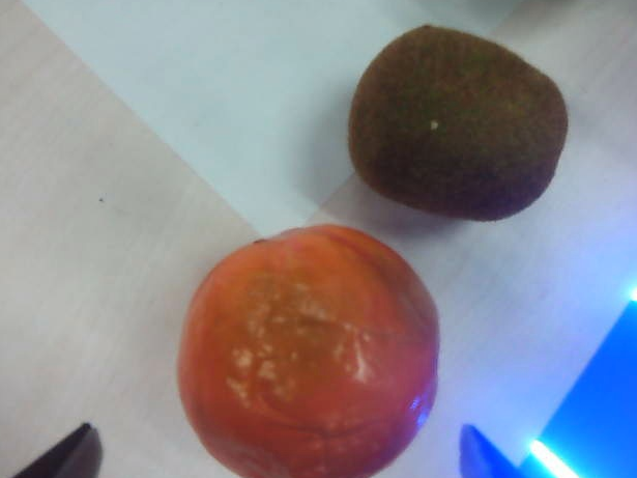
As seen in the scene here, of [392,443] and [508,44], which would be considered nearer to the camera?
[392,443]

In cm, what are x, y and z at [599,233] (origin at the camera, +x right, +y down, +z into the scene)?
(11.7, -0.2, 19.6)

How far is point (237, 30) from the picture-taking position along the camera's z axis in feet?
0.604

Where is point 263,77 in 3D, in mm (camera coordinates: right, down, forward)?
(-21, -63, 185)

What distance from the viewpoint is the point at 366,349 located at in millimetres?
117

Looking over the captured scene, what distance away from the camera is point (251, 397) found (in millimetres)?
115

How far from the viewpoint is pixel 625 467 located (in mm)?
197

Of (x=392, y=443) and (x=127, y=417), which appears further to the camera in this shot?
(x=127, y=417)

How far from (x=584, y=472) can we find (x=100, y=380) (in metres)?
0.199

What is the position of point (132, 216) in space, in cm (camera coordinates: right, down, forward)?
(-7.1, -0.9, 18.0)

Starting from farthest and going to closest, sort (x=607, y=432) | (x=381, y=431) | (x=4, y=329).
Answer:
(x=607, y=432), (x=4, y=329), (x=381, y=431)

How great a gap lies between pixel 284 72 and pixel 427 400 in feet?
0.429

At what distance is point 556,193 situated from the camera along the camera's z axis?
194 millimetres

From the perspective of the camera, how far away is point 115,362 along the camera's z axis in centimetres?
17.9

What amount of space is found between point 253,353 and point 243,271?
2.5 cm

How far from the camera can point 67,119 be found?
0.585 feet

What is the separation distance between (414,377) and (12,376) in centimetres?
14.9

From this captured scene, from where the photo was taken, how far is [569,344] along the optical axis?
0.194 metres

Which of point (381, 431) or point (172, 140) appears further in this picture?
point (172, 140)

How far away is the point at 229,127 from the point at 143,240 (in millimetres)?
54

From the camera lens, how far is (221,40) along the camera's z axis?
0.602ft

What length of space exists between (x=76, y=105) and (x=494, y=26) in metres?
0.167

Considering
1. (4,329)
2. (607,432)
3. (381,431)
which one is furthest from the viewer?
(607,432)
